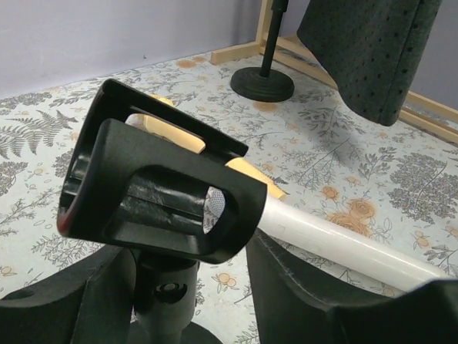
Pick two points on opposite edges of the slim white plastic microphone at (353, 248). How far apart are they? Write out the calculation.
True span ≈ 3.1 cm
Edge pixels: (346, 266), (359, 235)
Span in pixels = √((359 - 346)² + (266 - 235)²) = 34 px
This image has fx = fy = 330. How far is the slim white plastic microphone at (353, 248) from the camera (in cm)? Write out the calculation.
Distance = focal length × true span / span in pixels = 330 × 3.1 / 34 = 30.1 cm
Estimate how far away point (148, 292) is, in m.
0.12
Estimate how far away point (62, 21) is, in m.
0.52
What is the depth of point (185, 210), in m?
0.10
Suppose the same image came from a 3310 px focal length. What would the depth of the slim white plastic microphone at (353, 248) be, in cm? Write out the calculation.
Distance = focal length × true span / span in pixels = 3310 × 3.1 / 34 = 301.8 cm
